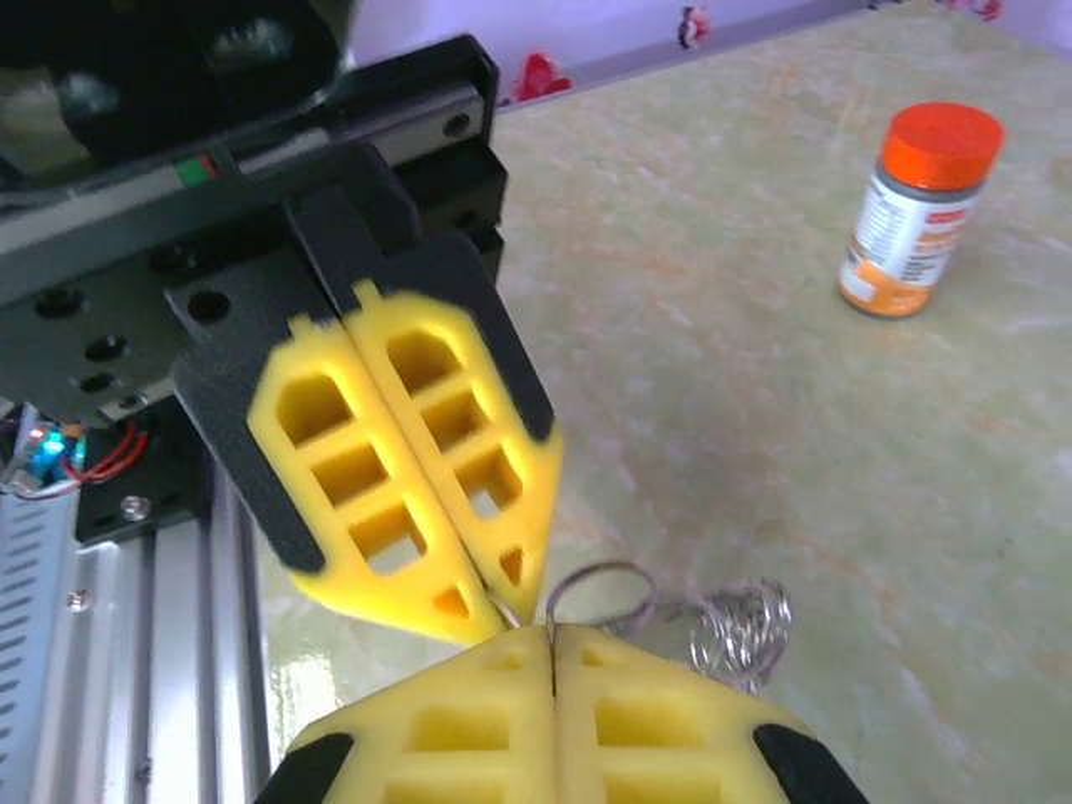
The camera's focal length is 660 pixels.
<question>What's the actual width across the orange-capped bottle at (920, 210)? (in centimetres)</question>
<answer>Roughly 5.2 cm</answer>
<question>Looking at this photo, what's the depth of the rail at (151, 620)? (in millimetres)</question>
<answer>Roughly 322 mm</answer>
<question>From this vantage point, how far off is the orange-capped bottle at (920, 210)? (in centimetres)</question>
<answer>Roughly 32.7 cm</answer>
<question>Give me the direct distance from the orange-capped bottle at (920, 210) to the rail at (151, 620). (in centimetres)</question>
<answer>Roughly 43.8 cm</answer>
